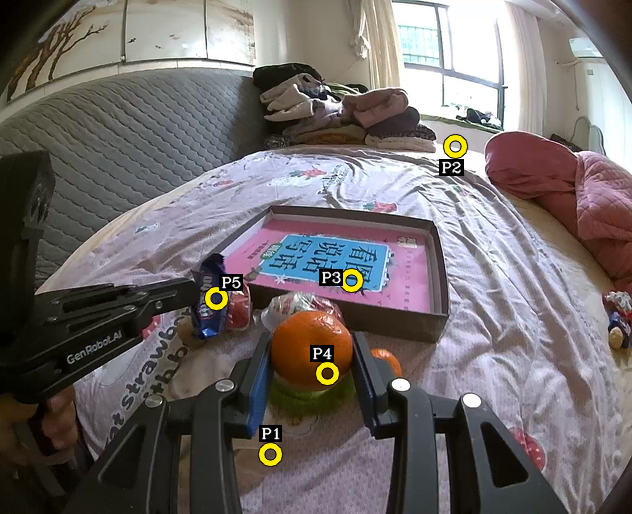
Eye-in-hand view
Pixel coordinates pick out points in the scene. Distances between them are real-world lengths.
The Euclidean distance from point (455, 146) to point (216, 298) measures 301.2 centimeters.
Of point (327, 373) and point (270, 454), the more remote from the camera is point (270, 454).
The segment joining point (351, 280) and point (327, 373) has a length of 20.5 centimeters.
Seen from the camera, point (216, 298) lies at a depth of 19.1 centimeters.
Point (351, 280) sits 29.4 centimeters from the camera.
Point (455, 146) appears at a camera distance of 214.7 centimeters.
